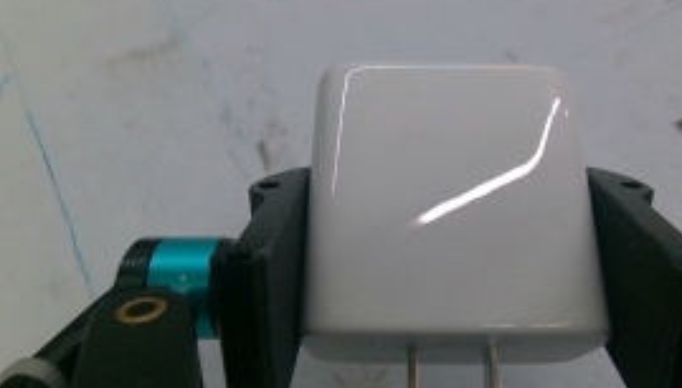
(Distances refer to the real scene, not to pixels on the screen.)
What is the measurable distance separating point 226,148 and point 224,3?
67 millimetres

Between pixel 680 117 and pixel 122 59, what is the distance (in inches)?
7.21

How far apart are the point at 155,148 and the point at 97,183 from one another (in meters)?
0.019

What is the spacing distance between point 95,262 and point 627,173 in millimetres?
151

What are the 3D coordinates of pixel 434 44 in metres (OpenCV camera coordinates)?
(0.032, -0.051, 0.186)

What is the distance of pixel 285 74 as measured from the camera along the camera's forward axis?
0.606ft

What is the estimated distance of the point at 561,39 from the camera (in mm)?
181

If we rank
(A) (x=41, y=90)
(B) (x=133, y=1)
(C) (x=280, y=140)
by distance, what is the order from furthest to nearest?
(B) (x=133, y=1), (A) (x=41, y=90), (C) (x=280, y=140)

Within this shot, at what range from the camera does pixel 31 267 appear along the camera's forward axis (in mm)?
157

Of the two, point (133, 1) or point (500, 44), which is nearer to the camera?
point (500, 44)

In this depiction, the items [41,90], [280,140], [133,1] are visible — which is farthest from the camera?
[133,1]

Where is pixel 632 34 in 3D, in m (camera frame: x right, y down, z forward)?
(0.100, -0.055, 0.180)

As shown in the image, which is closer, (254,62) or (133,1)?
(254,62)

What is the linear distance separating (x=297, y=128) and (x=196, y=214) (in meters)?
0.040

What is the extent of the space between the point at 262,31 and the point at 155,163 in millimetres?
61

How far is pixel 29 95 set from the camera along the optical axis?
0.191 meters

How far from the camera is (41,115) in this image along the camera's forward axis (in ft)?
0.611

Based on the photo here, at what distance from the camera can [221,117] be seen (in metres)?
0.178

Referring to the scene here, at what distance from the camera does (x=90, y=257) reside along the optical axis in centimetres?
15.7

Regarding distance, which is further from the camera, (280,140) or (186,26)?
(186,26)

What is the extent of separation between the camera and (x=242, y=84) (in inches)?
7.26

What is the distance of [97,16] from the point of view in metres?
0.209

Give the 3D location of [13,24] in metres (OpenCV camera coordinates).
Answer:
(-0.117, -0.061, 0.212)
